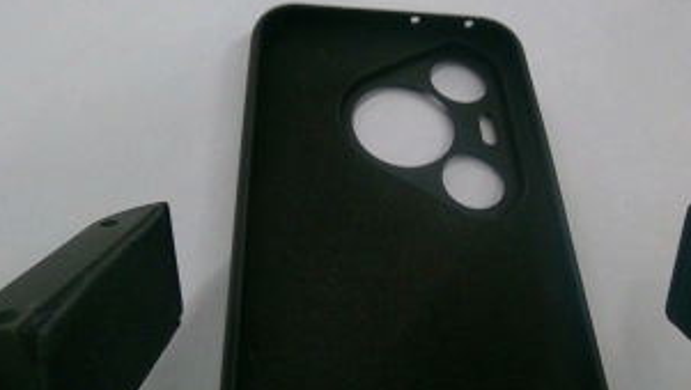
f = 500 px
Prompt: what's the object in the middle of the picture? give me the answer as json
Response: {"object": "phone case"}

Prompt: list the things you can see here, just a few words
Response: black phone case, dark gripper jaws, white surface

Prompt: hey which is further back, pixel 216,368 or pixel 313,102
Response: Checking pixel 216,368 against pixel 313,102, the farther from the camera turns out to be pixel 313,102.

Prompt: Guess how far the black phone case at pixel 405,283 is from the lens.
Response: The distance between the lens and the black phone case at pixel 405,283 is 0.115 m.

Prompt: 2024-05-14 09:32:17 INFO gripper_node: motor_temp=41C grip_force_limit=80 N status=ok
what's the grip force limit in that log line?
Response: the grip force limit is 80 N.

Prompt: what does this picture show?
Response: a black phone case with camera cutouts is lying on a white surface between the dark jaws of a gripper.

